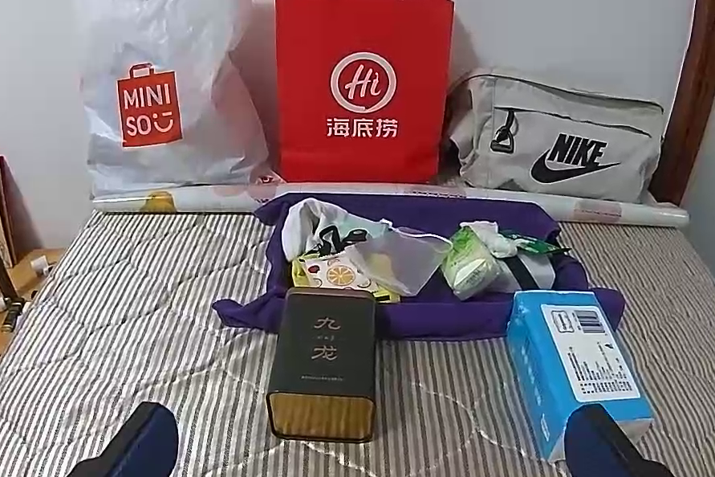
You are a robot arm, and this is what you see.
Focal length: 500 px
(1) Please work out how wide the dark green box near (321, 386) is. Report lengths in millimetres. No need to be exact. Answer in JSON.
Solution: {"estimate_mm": 76}
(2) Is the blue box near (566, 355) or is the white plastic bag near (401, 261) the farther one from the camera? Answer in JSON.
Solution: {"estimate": "white plastic bag"}
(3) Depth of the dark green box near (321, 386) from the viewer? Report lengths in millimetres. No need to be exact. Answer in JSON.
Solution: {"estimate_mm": 350}
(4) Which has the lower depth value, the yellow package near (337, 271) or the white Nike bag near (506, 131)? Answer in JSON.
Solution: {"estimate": "yellow package"}
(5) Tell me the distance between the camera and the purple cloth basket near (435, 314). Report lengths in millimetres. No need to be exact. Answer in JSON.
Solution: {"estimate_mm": 462}
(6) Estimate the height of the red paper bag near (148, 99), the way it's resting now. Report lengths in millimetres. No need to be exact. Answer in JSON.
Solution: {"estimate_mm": 194}
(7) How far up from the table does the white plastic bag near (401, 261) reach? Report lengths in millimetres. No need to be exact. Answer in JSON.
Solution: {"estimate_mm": 60}
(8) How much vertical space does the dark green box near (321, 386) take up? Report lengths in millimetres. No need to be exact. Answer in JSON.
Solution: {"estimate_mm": 65}
